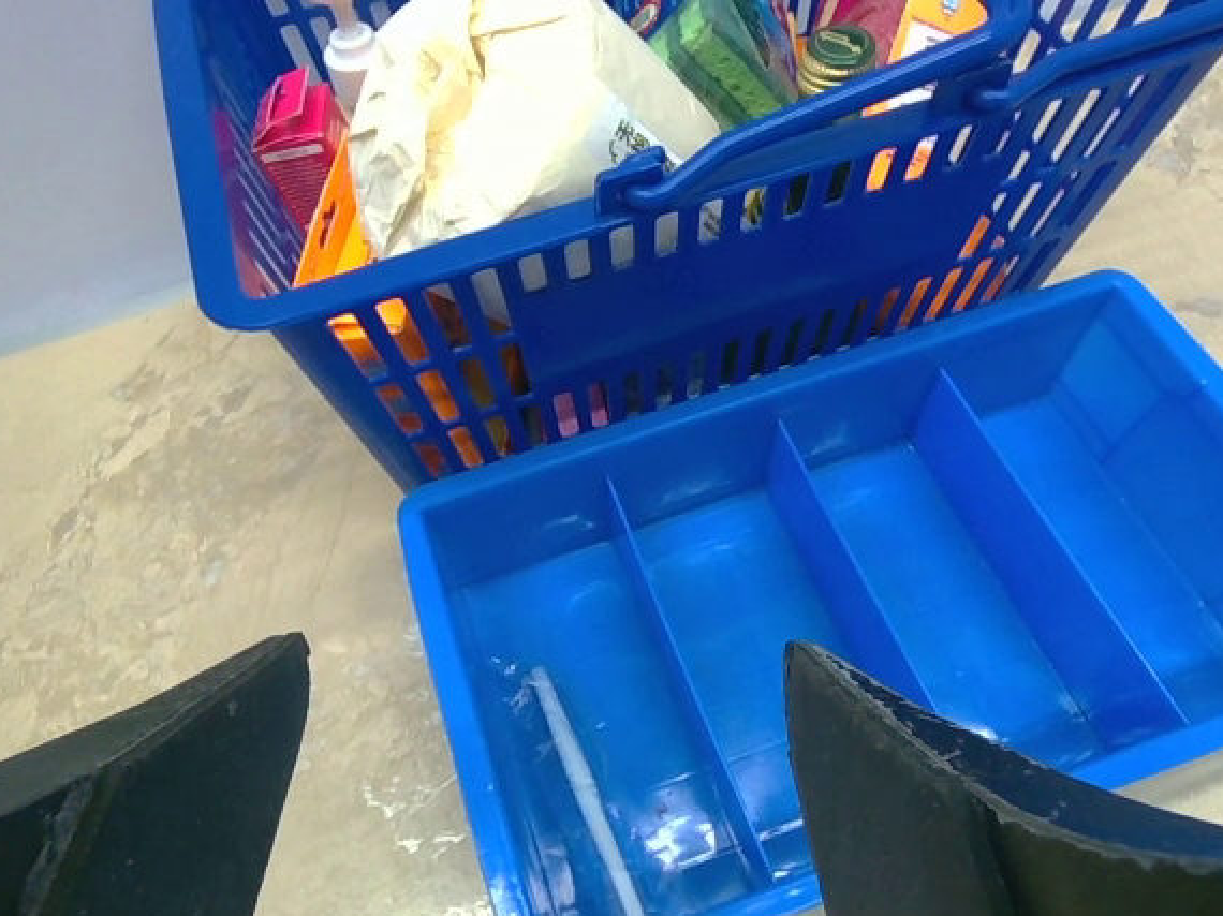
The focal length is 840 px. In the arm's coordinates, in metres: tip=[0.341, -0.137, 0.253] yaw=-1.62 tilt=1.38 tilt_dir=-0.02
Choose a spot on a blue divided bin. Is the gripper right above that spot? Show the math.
Blue divided bin: pixel (1000, 505)
Spot straight below the gripper: (611, 840)
Error right in the picture ≈ 0.176 m
Error up in the picture ≈ 0.143 m
Picture right, in the arm's axes = (cos(yaw), sin(yaw)) = (cos(-1.62), sin(-1.62)) = (-0.049, -0.999)
Picture up, in the arm's axes = (-sin(yaw), cos(yaw)) = (0.999, -0.049)
Move = error right × picture right + error up × picture up = 0.176 × (-0.049, -0.999) + 0.143 × (0.999, -0.049) = (0.134, -0.183) m
Goal = tip + move = (0.341, -0.137) + (0.134, -0.183) = (0.475, -0.320) m
Length of the move = √(0.134² + (-0.183)²) = 0.227 m
Lined up (within 0.02 m)? 0.227 ≥ 0.02, so no
